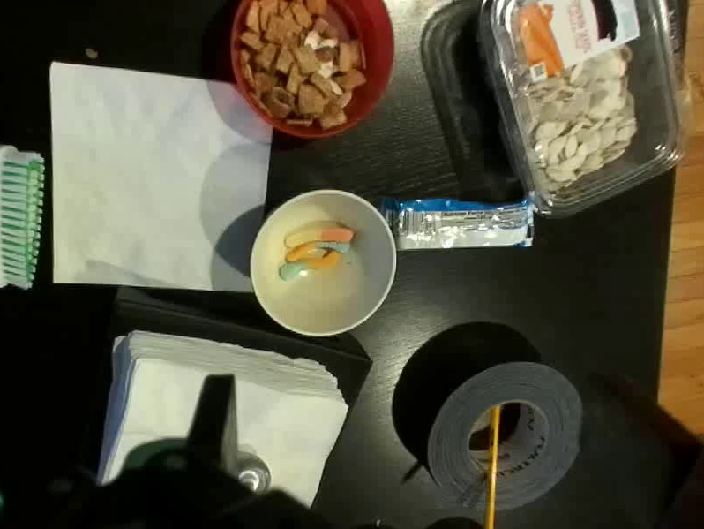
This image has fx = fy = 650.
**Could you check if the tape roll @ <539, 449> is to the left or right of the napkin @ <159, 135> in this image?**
Right.

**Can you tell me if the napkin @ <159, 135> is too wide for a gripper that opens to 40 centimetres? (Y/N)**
N.

